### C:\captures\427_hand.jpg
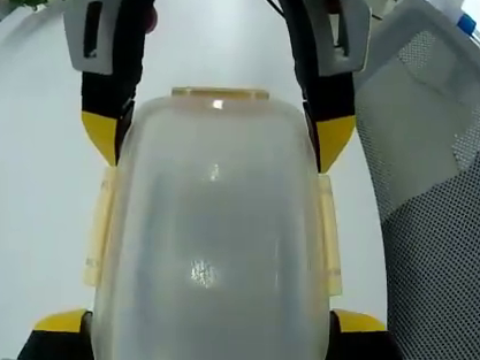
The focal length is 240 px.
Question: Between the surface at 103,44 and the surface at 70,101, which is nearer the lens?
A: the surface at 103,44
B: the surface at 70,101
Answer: A

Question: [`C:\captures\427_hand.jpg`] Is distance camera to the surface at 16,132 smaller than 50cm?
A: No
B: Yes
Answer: B

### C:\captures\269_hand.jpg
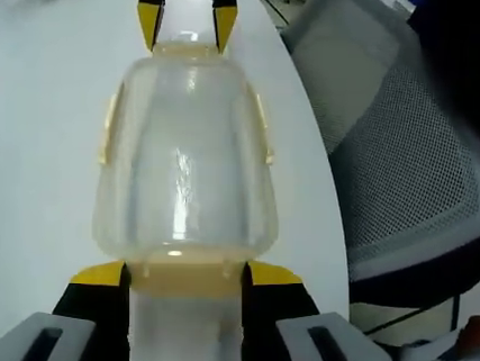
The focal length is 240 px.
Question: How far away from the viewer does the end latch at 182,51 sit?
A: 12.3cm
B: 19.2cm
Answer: B

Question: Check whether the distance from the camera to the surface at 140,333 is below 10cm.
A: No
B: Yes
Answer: A

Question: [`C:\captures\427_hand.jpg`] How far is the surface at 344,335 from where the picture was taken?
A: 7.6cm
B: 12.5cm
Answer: A

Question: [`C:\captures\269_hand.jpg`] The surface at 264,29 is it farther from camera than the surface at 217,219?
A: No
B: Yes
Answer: B

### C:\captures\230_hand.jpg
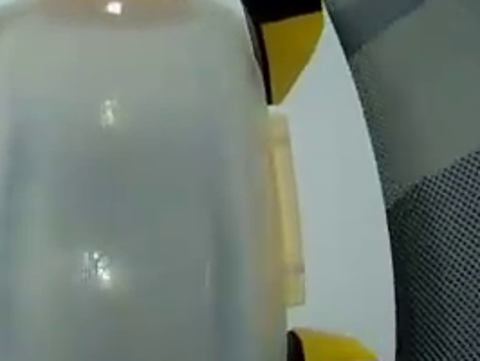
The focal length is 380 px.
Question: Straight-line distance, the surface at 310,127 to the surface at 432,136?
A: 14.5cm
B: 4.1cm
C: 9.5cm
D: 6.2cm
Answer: C

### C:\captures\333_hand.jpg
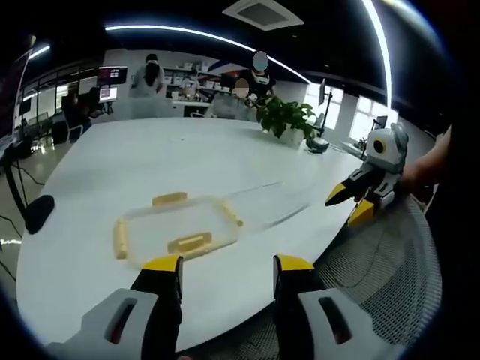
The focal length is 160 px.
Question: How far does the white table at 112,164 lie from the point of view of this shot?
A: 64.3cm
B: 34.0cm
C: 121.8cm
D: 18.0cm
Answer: B

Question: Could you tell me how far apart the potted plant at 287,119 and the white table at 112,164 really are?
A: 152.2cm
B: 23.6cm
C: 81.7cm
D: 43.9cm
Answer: C

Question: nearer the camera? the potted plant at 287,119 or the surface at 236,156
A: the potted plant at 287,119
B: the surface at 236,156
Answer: B

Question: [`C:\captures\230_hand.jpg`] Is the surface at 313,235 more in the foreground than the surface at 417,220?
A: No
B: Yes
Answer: B

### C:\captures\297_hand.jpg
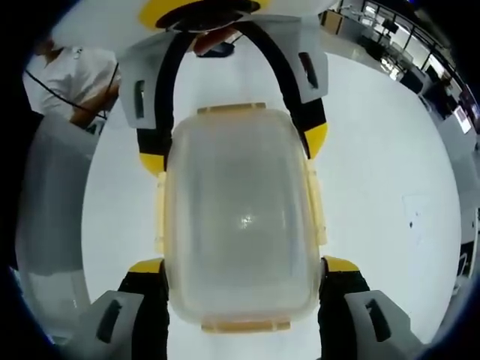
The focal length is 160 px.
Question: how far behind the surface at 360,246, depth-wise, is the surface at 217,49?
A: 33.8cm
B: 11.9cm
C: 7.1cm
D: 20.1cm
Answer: B

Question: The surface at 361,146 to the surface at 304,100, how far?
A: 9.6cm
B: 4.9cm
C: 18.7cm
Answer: C

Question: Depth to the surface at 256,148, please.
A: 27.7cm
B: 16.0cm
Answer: B

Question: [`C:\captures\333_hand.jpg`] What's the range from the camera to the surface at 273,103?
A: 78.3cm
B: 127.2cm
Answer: A

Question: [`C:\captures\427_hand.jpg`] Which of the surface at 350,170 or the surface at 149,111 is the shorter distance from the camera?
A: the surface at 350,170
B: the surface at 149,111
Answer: B

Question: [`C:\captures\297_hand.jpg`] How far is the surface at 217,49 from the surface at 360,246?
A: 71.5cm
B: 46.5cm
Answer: B

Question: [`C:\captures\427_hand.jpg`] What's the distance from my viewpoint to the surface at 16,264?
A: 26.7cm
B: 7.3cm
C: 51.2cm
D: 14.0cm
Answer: D

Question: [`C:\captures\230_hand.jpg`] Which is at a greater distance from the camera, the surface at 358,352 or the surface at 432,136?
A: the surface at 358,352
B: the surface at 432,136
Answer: B

